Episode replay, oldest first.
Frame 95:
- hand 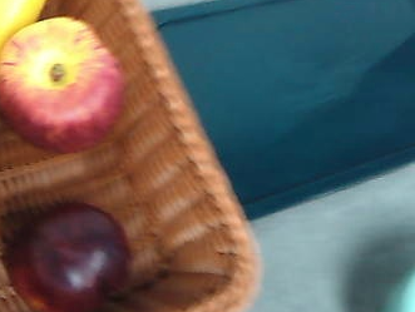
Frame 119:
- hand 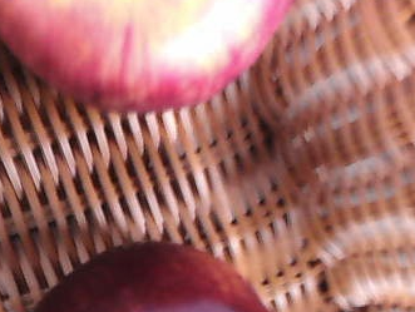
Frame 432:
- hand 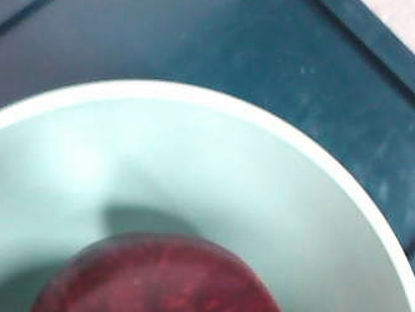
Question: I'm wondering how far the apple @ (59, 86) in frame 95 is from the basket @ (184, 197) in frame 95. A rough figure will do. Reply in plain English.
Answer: The distance separating the basket @ (184, 197) in frame 95 and the apple @ (59, 86) in frame 95 is roughly 9 centimetres.

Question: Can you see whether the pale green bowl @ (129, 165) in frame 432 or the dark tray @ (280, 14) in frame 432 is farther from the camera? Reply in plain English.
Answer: Comparing how far the pale green bowl @ (129, 165) in frame 432 and the dark tray @ (280, 14) in frame 432 are from the camera, the farther is the dark tray.

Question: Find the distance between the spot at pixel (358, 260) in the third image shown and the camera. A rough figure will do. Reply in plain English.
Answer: Looking through the camera, the spot at pixel (358, 260) in the third image shown is about 13 centimetres away.

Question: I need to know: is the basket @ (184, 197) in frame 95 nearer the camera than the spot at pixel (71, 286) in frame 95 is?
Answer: No.

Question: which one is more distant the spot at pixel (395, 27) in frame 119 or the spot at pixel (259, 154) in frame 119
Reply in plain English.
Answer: Of the spot at pixel (395, 27) in frame 119 and the spot at pixel (259, 154) in frame 119, the one farther from the camera is the spot at pixel (259, 154) in frame 119.

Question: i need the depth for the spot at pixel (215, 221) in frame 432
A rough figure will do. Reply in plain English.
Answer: The spot at pixel (215, 221) in frame 432 has a depth from the camera of 16 centimetres.

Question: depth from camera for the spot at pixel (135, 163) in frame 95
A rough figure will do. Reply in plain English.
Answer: The camera's distance to the spot at pixel (135, 163) in frame 95 comes out to 35 centimetres.

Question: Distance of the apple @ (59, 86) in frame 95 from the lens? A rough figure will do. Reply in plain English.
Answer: From the look of it, the apple @ (59, 86) in frame 95 is 29 centimetres from the camera.

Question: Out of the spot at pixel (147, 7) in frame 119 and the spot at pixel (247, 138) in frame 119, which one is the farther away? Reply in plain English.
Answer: Looking at the spot at pixel (147, 7) in frame 119 and the spot at pixel (247, 138) in frame 119, the one further back is the spot at pixel (247, 138) in frame 119.

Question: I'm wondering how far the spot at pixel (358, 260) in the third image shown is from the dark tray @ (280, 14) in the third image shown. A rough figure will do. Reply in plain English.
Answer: The straight-line distance between the dark tray @ (280, 14) in the third image shown and the spot at pixel (358, 260) in the third image shown is 11 centimetres.

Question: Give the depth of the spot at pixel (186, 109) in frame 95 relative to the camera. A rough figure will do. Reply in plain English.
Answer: The distance between the lens and the spot at pixel (186, 109) in frame 95 is 33 centimetres.

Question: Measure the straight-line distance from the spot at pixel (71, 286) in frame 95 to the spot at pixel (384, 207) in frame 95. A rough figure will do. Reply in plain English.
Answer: Straight-line distance, the spot at pixel (71, 286) in frame 95 to the spot at pixel (384, 207) in frame 95: 25 centimetres.

